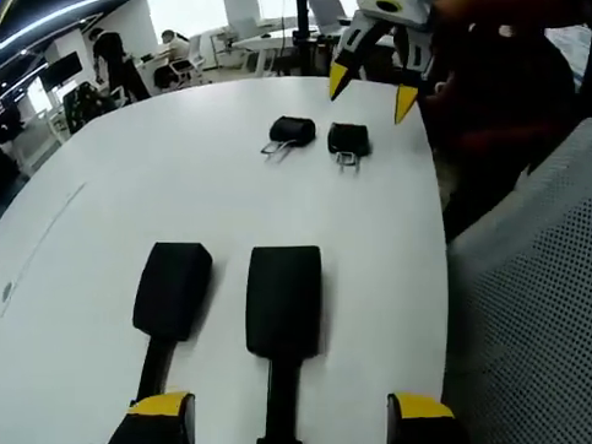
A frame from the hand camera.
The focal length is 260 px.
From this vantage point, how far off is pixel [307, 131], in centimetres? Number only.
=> 32.6
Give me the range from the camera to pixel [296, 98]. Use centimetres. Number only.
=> 46.2
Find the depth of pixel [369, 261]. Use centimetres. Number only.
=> 20.3
